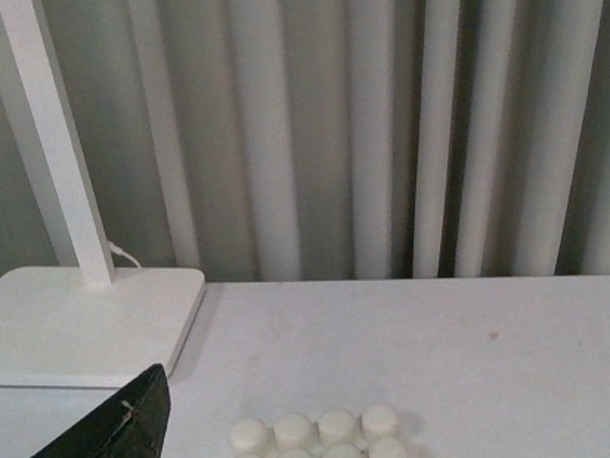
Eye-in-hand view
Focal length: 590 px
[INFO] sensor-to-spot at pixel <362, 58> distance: 54.5 centimeters
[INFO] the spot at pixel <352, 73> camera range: 56.2 centimeters
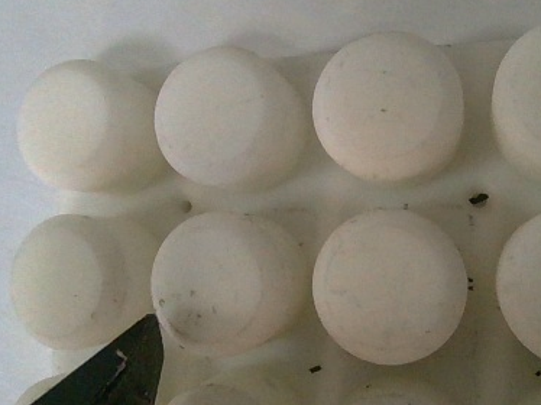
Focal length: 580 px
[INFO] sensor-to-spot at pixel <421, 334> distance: 8.6 centimeters
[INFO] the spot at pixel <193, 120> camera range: 10.4 centimeters
